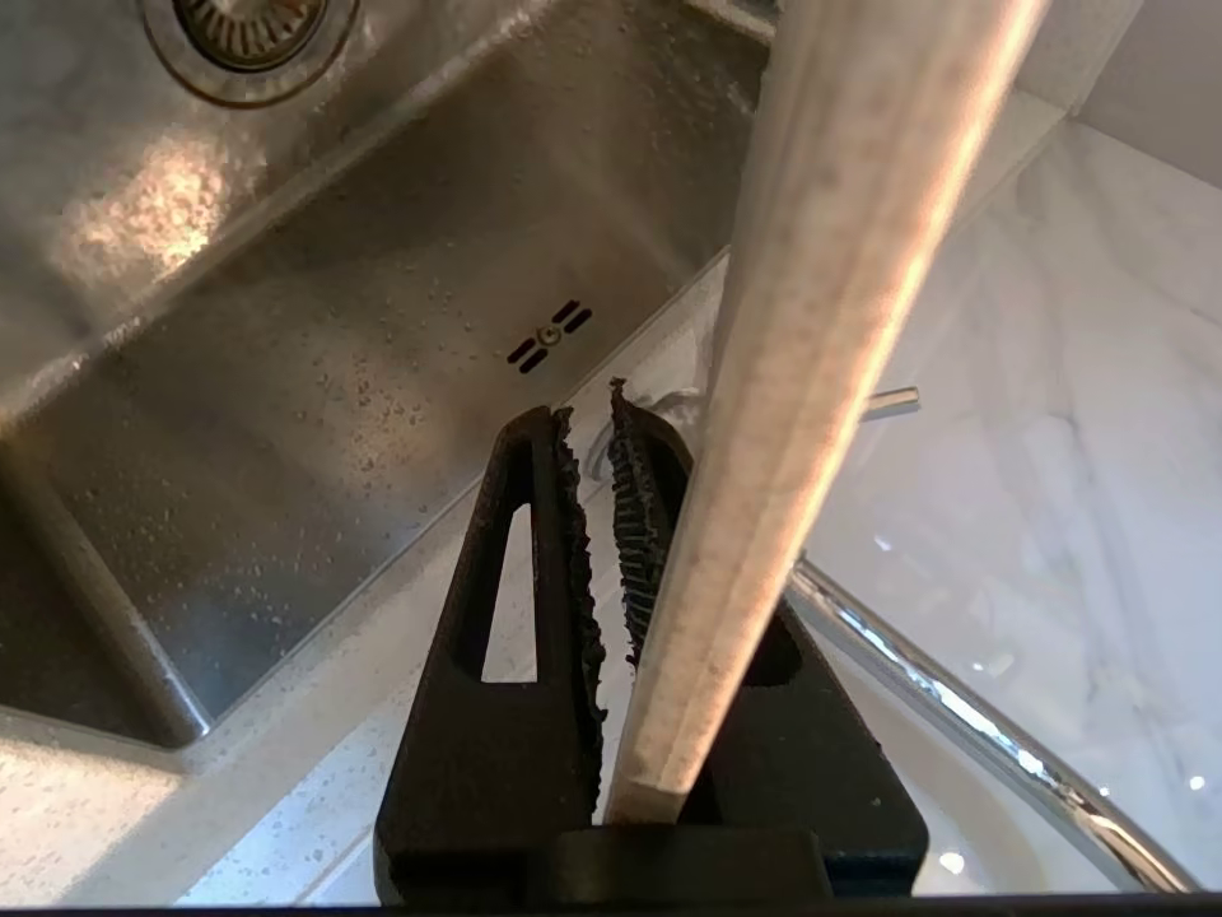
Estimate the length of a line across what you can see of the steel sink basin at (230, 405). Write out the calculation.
Physical span ≈ 28.6 cm
Edge pixels: (230, 108), (230, 706)
Apparent span = 706 - 108 = 598 px
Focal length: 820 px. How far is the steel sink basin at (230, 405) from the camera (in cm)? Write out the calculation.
Depth = focal length * physical span / apparent span = 820 * 28.6 / 598 = 39.2 cm
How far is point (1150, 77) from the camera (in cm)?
52.4
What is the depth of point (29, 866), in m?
0.277
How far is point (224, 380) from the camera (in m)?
0.419
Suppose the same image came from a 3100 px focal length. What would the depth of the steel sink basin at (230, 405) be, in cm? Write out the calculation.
Depth = focal length * physical span / apparent span = 3100 * 28.6 / 598 = 148.3 cm
